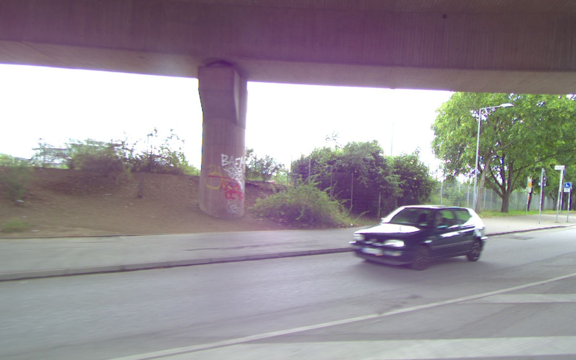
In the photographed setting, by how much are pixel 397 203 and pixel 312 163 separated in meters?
6.08

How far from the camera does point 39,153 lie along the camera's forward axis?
18.9 metres

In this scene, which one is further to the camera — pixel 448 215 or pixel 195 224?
pixel 195 224

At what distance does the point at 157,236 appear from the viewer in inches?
450

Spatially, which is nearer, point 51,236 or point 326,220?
point 51,236

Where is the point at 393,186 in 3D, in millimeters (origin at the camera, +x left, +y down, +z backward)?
(-6193, 392, -22609)

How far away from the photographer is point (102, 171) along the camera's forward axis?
17766 millimetres

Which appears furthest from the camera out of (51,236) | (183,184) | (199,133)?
(183,184)

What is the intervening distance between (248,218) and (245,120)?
4.23 metres

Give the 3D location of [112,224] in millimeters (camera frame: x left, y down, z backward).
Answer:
(5886, 1447, -12648)

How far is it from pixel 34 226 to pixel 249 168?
40.0 ft

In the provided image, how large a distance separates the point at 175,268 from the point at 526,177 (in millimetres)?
44760

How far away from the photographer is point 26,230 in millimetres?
11269

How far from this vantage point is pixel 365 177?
22334 millimetres

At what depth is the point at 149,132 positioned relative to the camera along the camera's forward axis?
65.2 feet

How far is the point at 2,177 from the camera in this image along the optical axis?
13190 mm

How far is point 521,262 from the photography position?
9555mm

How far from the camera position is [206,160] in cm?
1644

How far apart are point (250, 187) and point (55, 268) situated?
1365 cm

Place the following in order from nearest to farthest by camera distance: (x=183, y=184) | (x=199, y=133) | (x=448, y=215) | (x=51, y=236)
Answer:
(x=448, y=215), (x=51, y=236), (x=199, y=133), (x=183, y=184)

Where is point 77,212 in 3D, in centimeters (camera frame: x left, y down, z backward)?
(748, 112, -1346)

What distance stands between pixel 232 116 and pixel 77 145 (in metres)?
8.92
